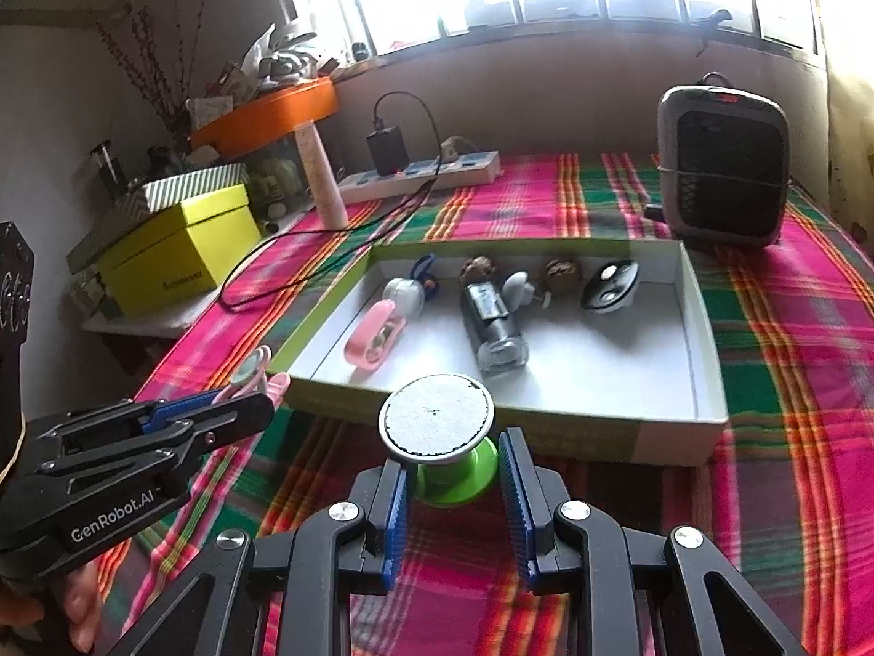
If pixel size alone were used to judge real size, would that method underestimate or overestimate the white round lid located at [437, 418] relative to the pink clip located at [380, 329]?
overestimate

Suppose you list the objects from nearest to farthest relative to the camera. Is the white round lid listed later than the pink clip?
no

